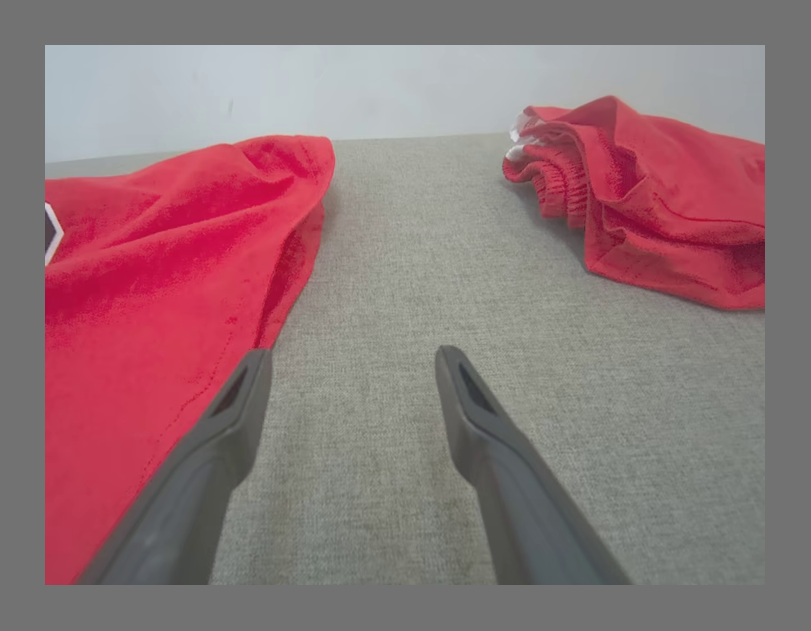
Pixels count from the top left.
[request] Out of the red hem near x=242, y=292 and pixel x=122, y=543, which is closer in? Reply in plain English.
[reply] Closer: pixel x=122, y=543
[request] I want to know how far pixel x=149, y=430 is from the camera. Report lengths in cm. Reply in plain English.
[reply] Looks like 13.9 cm.
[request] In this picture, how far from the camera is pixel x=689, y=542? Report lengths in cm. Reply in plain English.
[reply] It's about 12.7 cm away.
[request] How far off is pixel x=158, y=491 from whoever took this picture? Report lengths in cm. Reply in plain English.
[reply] About 6.3 cm.
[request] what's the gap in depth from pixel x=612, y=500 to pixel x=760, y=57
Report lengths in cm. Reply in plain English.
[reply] The gap is 40.9 cm.
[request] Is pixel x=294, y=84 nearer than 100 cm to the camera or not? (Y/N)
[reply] Y
